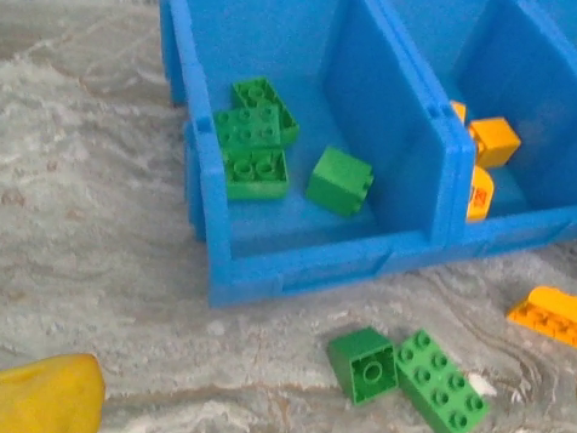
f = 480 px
Sliding the green brick @ (342, 180) toward the green lego @ (434, 383)? Push it left or right, as the camera sees it? right
In a left-right flipped copy of this picture, which side would the green lego @ (434, 383) be on relative to the green brick @ (342, 180), left or right? left
With image rows numbered from the top starting at zero, is the row number of the green lego @ (434, 383) smaller than that of the green brick @ (342, 180)? no
